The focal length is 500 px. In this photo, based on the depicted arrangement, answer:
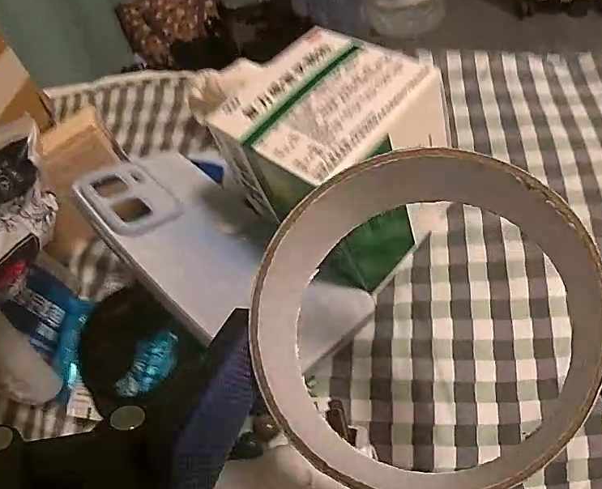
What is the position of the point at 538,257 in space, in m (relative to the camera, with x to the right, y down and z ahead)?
(0.112, 0.008, 0.219)

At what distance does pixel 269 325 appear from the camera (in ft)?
0.352

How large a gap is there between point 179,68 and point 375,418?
1.404m

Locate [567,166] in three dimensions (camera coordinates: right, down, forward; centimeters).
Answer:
(14.2, -4.1, 23.9)

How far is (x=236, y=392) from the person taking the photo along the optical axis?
9.7 cm

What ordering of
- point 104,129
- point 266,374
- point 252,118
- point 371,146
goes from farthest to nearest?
point 104,129 > point 252,118 > point 371,146 > point 266,374

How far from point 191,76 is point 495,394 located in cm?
32.8

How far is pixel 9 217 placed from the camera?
0.695 feet

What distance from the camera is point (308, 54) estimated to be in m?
0.217

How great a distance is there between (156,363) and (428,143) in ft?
0.540

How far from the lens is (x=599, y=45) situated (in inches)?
45.15

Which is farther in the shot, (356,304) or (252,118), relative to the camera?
(356,304)

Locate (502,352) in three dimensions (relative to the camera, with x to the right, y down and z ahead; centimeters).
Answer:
(8.6, 5.0, 20.5)

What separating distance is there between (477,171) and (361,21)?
1.459 meters

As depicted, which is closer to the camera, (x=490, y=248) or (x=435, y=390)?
(x=435, y=390)

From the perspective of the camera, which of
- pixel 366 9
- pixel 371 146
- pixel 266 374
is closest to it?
pixel 266 374

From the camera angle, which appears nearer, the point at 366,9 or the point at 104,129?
the point at 104,129

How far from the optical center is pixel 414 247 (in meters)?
0.245

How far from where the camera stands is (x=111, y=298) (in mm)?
229

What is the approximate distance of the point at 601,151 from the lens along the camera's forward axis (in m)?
0.236

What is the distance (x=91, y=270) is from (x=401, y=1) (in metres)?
1.258

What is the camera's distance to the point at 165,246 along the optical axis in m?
0.235

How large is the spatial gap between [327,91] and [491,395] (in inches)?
5.73
